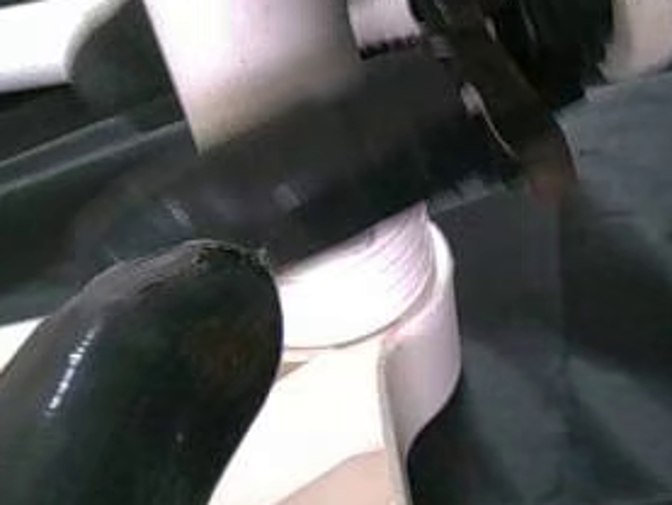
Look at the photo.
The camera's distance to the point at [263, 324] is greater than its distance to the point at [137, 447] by 2.5 cm.
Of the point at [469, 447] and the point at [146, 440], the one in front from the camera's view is the point at [146, 440].
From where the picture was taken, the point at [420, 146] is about 16.4 cm away.
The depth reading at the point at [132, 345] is 7.5 cm.
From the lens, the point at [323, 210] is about 16.5 cm away.
